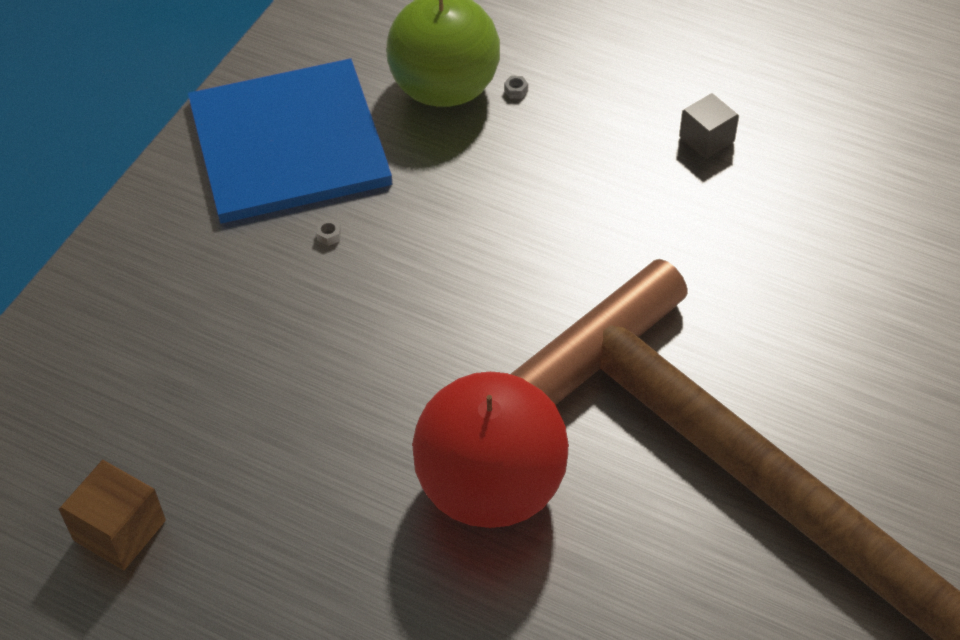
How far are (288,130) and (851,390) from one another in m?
0.357

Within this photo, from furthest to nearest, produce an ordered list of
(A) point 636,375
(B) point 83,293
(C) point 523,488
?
1. (B) point 83,293
2. (A) point 636,375
3. (C) point 523,488

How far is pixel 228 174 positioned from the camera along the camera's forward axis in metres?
0.887

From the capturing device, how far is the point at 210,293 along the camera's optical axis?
2.773ft

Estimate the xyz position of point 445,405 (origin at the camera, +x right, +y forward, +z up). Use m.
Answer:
(-0.016, 0.721, -0.040)

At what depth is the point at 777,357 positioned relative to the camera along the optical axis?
2.666ft

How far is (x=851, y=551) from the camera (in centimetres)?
71.9

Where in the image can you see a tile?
(288, 140)

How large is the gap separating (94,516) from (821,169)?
0.453 m

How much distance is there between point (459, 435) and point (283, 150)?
26.5cm

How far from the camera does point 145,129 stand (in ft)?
6.386

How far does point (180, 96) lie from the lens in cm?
198.1

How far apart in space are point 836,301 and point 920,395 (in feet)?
0.233

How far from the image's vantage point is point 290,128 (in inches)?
35.77

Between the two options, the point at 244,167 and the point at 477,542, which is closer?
the point at 477,542

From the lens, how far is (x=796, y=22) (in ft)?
3.175

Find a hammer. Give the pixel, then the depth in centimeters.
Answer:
(735, 443), 75.2 centimeters

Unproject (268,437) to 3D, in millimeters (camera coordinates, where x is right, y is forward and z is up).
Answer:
(-108, 788, -60)

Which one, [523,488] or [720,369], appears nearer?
[523,488]
